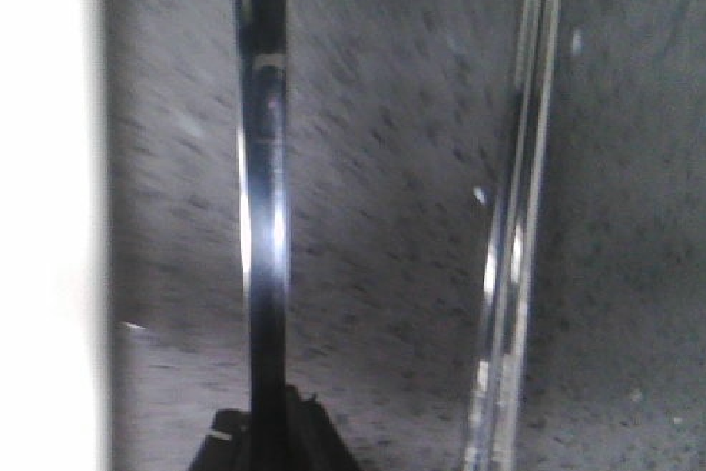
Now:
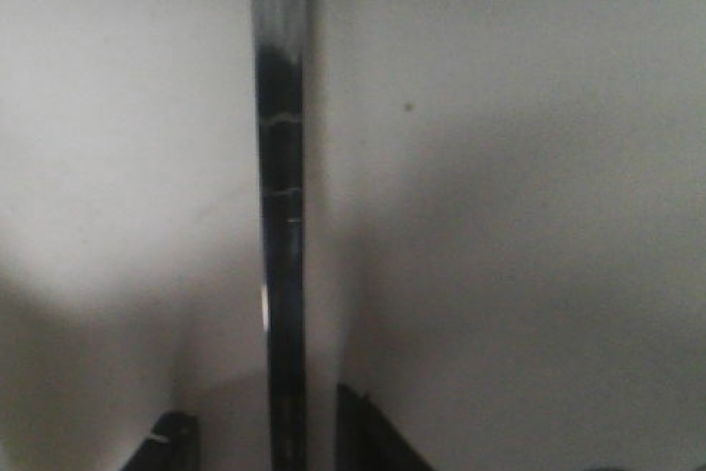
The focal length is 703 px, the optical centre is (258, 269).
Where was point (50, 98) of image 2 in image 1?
out of view
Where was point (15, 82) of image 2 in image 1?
out of view
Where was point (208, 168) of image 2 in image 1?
out of view
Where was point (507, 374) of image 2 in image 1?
out of view
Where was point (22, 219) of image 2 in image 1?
out of view
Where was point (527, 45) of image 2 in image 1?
out of view
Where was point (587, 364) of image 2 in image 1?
out of view
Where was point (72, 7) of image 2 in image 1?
out of view
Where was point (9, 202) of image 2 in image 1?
out of view
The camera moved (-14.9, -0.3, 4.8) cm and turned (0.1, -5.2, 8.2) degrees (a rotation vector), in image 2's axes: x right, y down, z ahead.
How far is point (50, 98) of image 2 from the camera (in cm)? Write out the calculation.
Match in image 1: out of view, so can't triangulate
Estimated depth ≈ 11.5 cm
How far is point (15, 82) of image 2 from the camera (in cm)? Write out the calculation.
Match in image 1: out of view, so can't triangulate
Estimated depth ≈ 11.4 cm
